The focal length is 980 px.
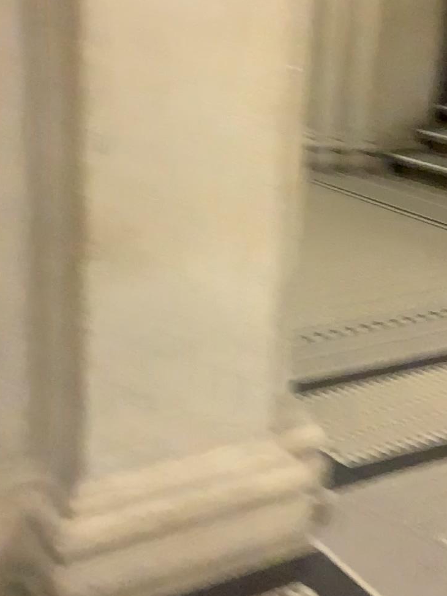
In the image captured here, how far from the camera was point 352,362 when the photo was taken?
3.83 m

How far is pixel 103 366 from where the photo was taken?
2.27 m

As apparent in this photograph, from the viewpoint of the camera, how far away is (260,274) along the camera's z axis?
2.40 metres

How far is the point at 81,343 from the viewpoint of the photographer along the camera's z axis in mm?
2255

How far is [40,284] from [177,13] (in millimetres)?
729

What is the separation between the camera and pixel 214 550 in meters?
2.44

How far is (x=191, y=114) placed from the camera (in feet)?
7.17

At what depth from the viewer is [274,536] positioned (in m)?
2.53

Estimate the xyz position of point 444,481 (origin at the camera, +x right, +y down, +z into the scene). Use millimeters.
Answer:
(659, 547, 2958)

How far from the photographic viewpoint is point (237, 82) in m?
2.21

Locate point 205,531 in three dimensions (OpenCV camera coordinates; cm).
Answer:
(-4, 57, 244)

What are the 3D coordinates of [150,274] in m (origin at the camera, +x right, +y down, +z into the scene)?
(-0.17, -0.05, 2.26)

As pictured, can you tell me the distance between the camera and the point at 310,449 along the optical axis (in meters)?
2.81
